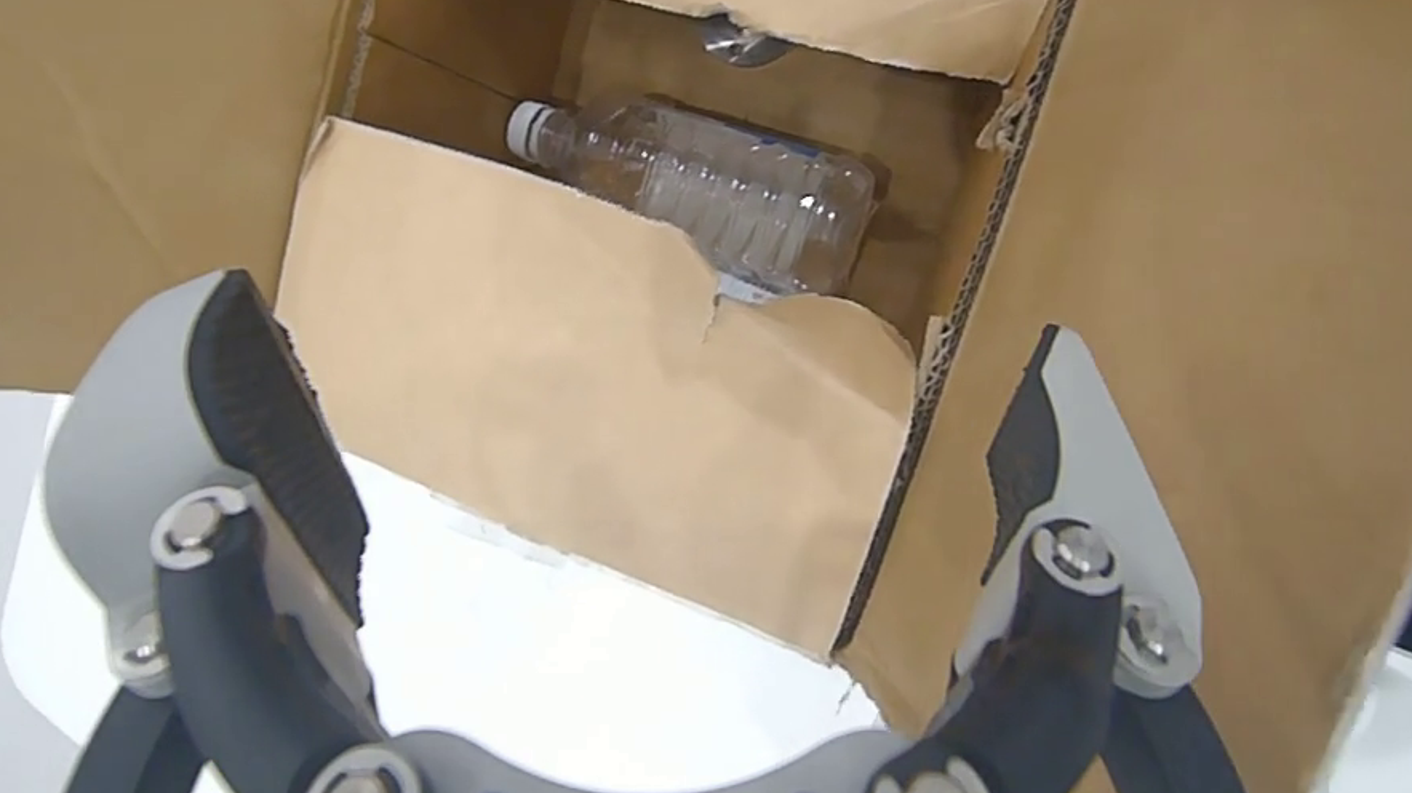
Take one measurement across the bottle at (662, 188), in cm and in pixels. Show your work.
Real size ~ 18.8 cm
Endpoints: (509, 143), (859, 246)
Apparent size = sqrt((859 - 509)**2 + (246 - 143)**2) = 365 px
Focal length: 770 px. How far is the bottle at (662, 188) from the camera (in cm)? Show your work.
Depth = focal length * real size / apparent size = 770 * 18.8 / 365 = 39.7 cm
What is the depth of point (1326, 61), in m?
0.143
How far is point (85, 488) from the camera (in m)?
0.088
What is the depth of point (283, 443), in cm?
10.4
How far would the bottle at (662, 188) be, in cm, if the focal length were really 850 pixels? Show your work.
Depth = focal length * real size / apparent size = 850 * 18.8 / 365 = 43.8 cm
